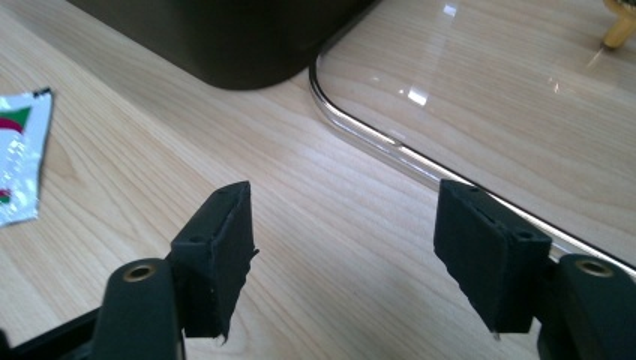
Prompt: Tell me: the spot at column 233, row 213 or the spot at column 369, row 72, which is nearer the camera?
Response: spot at column 233, row 213

Prompt: What's the z-distance of the spot at column 507, row 141 from the camera? I need it in centimeters.
Response: 14.9

Prompt: Find the depth of the spot at column 297, row 173. I need it in centimeters.
Response: 14.9

Prompt: Compute the depth of the spot at column 75, row 278 in camera coordinates. I need it in centimeters.
Response: 13.2

Prompt: how far the spot at column 591, row 123 from the spot at column 297, row 173
I need it in centimeters.
Response: 13.8

Prompt: Camera-to-spot at column 209, row 87 range? I need it in centimeters.
Response: 18.0

